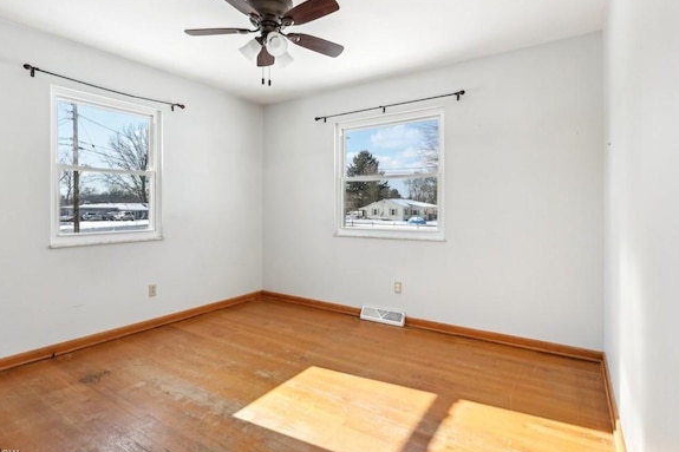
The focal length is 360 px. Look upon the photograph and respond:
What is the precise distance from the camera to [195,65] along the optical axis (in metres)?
3.45

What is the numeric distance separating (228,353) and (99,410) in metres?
1.01

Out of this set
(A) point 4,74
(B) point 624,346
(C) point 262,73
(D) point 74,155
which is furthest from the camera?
(C) point 262,73

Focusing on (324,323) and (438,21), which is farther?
(324,323)

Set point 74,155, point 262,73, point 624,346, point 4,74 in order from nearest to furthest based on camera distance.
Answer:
1. point 624,346
2. point 4,74
3. point 74,155
4. point 262,73

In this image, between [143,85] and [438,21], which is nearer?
[438,21]

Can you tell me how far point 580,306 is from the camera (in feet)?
9.61

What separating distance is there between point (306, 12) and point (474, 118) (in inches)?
75.7

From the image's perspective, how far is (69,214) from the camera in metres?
3.04

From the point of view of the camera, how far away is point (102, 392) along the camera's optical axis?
92.0 inches

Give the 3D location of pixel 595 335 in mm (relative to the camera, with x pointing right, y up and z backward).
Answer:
(2015, -861, -2884)

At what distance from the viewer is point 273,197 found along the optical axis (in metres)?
4.78

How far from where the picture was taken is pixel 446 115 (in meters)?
3.49

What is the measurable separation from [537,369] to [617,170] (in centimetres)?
155

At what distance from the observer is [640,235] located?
140cm

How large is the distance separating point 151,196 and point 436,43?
10.2 ft

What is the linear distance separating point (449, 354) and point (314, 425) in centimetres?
144

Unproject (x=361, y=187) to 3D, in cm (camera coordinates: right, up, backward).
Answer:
(26, 46, -421)

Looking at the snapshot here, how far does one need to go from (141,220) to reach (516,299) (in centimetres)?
367

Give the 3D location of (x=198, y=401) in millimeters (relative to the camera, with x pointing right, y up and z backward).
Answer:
(-882, -1099, -2250)

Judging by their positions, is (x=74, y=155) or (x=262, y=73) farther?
(x=262, y=73)

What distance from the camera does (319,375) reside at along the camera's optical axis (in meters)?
2.62

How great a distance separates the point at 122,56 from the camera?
10.6 feet
